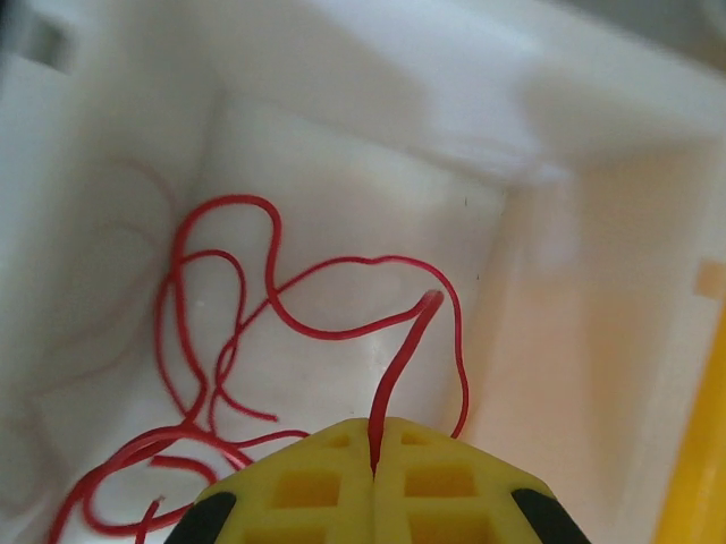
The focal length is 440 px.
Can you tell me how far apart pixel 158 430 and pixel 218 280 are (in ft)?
0.16

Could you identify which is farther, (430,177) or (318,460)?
(430,177)

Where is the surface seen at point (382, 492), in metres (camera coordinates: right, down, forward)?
(0.002, 0.032, 0.063)

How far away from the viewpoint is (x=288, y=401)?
0.459 feet

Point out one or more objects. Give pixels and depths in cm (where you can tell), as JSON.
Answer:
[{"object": "white bin", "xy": [374, 136], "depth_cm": 13.6}, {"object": "red cable", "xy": [273, 295]}]

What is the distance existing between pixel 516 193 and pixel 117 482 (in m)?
0.16

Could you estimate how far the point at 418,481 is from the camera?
0.235 ft

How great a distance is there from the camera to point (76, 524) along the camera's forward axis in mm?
130

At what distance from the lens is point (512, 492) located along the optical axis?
6.2 centimetres

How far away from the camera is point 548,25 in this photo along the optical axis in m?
0.08

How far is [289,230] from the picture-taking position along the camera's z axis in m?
0.14

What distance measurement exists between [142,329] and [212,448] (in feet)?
0.14

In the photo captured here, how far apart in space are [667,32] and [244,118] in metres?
0.15

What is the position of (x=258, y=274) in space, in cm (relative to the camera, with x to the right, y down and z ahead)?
(-3.3, 0.1, 13.6)

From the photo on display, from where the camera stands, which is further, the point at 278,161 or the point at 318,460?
the point at 278,161

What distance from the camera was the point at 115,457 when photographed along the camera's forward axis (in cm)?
12.9

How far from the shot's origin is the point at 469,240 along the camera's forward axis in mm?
151

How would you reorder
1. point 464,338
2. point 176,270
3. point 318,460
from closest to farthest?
point 318,460
point 176,270
point 464,338
